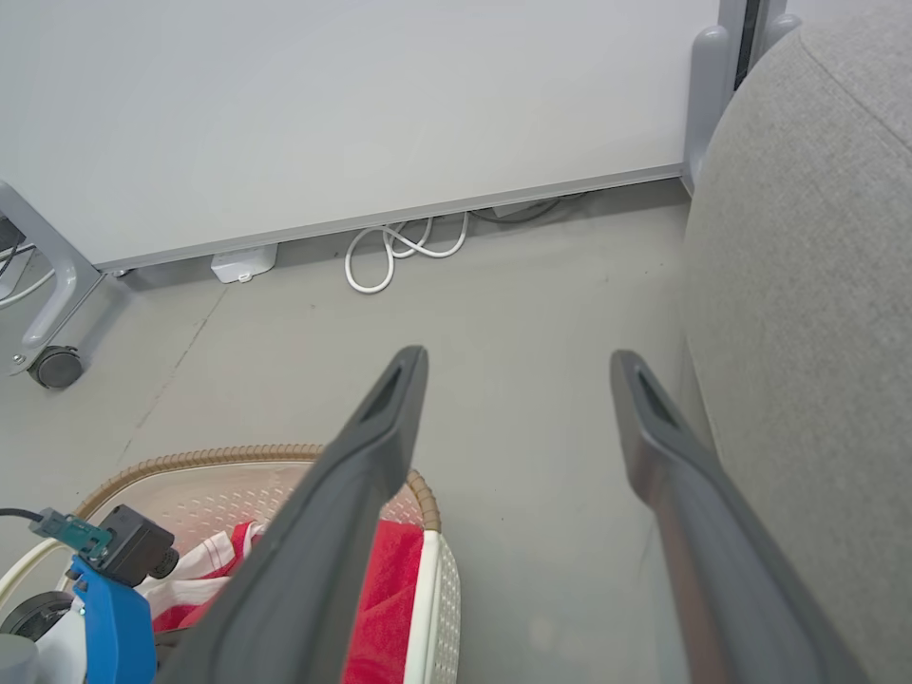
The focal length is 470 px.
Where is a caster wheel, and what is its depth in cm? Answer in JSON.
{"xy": [55, 369], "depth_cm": 64.2}
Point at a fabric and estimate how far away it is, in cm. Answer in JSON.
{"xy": [908, 302], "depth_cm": 14.4}
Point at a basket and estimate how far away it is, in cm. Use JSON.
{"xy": [219, 487], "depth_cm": 36.7}
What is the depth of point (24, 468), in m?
0.575
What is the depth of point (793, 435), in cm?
19.8
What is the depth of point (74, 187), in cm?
61.7
